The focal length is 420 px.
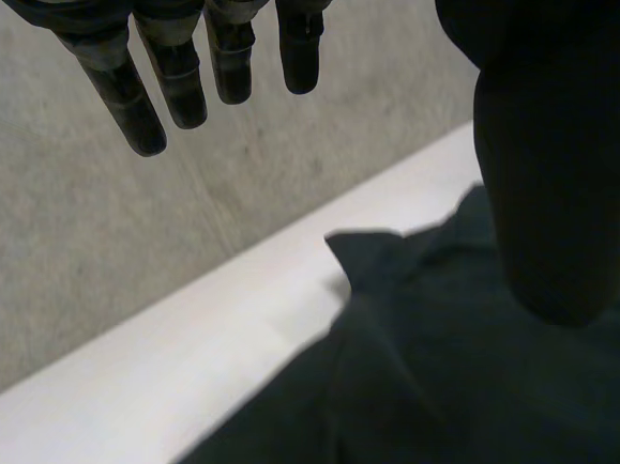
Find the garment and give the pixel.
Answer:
(454,389)

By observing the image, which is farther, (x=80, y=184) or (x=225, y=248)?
(x=225, y=248)

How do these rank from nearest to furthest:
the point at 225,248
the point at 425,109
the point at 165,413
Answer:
1. the point at 165,413
2. the point at 225,248
3. the point at 425,109

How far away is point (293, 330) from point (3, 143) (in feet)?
1.50

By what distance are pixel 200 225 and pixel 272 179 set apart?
0.487 ft

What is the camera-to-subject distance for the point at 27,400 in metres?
0.51

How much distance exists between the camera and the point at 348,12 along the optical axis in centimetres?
78.1

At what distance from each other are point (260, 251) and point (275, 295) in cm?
19.8

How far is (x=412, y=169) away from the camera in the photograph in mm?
776

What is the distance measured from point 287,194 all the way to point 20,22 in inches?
17.29

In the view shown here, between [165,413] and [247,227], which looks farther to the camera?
[247,227]

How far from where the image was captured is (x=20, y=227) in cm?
56.3

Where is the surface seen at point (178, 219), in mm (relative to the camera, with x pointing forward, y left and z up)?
(666, 208, 19)

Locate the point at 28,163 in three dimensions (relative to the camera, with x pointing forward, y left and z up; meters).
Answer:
(0.560, 0.374, 0.092)

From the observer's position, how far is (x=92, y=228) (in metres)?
0.61

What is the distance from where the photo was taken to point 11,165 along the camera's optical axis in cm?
55.1

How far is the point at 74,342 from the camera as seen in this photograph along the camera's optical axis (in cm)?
60.8

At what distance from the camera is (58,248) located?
1.927ft
